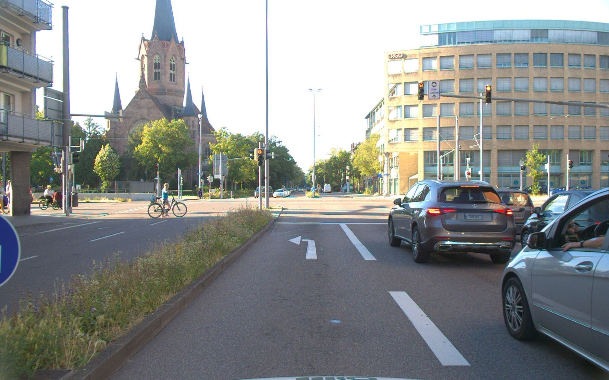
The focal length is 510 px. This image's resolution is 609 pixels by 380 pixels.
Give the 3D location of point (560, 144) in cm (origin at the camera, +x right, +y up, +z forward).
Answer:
(3858, 615, 7858)

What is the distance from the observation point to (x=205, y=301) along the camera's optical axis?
266 inches

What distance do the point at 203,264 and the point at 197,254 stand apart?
0.44 m

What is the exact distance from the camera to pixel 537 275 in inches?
192

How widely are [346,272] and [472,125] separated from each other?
7498 centimetres

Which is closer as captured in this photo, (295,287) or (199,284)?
(199,284)

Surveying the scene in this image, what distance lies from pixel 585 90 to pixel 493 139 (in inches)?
644

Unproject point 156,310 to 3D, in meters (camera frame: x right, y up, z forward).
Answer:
(-1.74, -1.34, 5.83)

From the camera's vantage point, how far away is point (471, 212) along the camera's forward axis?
31.6 ft

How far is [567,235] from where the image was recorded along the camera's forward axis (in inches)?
184

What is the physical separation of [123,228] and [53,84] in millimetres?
10894

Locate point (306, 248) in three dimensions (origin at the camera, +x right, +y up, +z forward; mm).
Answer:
(-67, -1432, 12491)

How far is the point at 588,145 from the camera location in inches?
3125

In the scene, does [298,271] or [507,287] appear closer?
[507,287]

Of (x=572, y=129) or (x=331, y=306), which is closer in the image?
(x=331, y=306)

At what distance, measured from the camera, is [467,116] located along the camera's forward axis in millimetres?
79140

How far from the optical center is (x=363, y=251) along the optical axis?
39.5 feet

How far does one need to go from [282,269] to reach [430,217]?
2.97 meters

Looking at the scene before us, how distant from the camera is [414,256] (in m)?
11.3

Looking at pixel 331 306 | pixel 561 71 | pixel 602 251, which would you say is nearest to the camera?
pixel 602 251

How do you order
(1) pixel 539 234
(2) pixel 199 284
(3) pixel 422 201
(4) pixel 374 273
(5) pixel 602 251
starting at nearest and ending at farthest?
1. (5) pixel 602 251
2. (1) pixel 539 234
3. (2) pixel 199 284
4. (4) pixel 374 273
5. (3) pixel 422 201

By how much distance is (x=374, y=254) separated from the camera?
37.5ft

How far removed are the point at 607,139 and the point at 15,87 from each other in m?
29.0
